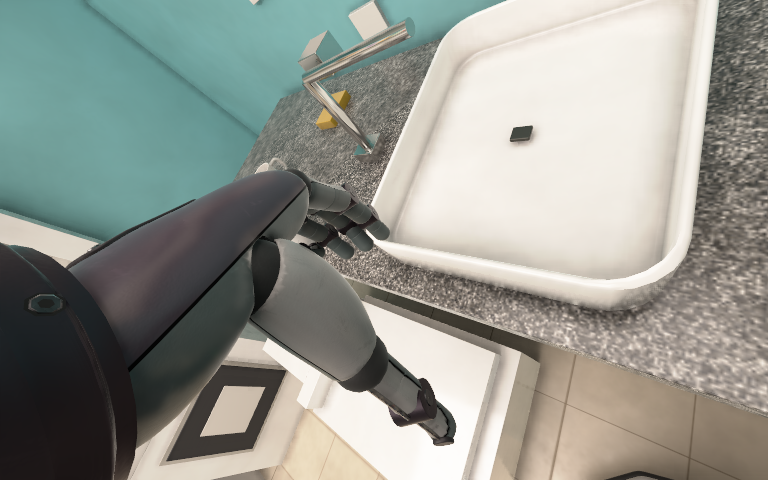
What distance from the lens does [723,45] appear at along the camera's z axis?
14.16 inches

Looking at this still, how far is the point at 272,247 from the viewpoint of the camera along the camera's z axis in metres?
0.083

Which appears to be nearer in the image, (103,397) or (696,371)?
(103,397)

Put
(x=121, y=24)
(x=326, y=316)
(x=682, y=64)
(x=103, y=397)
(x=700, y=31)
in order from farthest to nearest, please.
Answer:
(x=121, y=24) → (x=682, y=64) → (x=700, y=31) → (x=326, y=316) → (x=103, y=397)

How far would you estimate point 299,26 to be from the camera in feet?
2.979

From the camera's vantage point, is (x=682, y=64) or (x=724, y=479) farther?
(x=724, y=479)

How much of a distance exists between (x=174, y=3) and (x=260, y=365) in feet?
4.974

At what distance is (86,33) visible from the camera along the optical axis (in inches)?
47.79

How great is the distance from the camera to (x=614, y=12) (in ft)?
1.489

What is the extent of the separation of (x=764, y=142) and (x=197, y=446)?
5.819ft

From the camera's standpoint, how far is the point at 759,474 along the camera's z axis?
723 millimetres

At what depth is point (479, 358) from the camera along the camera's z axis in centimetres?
79.9

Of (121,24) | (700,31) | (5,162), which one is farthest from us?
(121,24)

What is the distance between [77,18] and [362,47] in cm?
163.2

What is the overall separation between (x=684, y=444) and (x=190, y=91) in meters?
2.480

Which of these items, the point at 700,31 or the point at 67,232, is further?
the point at 67,232

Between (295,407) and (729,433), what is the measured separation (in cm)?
169.3

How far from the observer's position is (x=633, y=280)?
0.243 metres

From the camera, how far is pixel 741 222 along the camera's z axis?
284mm

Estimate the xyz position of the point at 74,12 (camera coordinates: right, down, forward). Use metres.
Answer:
(-1.310, -0.963, 1.181)

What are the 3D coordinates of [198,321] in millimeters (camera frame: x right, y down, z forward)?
(-38, 17, 58)

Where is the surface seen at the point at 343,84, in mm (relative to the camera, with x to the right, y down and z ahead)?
(-139, -533, 956)

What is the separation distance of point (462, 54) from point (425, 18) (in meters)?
0.237
